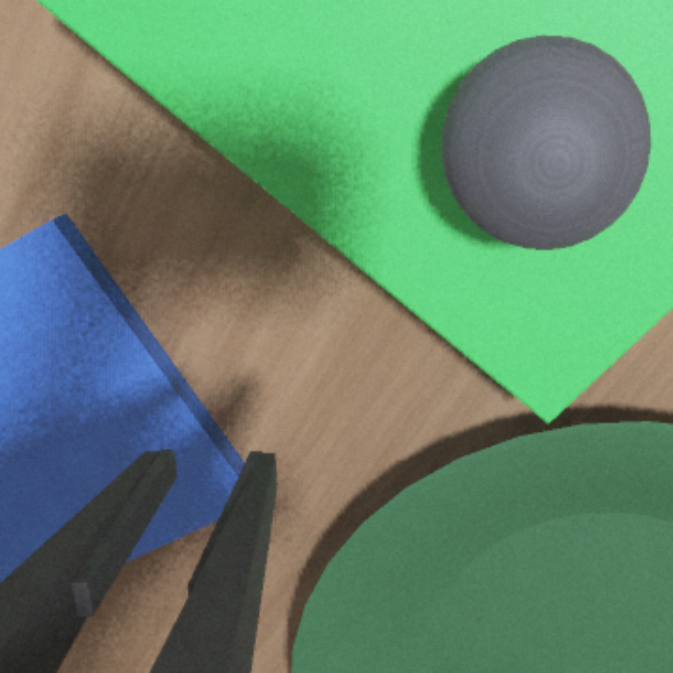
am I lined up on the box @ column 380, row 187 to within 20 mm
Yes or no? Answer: no
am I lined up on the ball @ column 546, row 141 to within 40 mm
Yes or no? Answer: no
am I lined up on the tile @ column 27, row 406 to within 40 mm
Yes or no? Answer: no
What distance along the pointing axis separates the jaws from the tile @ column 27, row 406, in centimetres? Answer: 7.8
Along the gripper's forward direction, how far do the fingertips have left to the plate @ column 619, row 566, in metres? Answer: 0.080
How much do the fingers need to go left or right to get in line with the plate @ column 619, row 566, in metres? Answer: 0.096 to the right
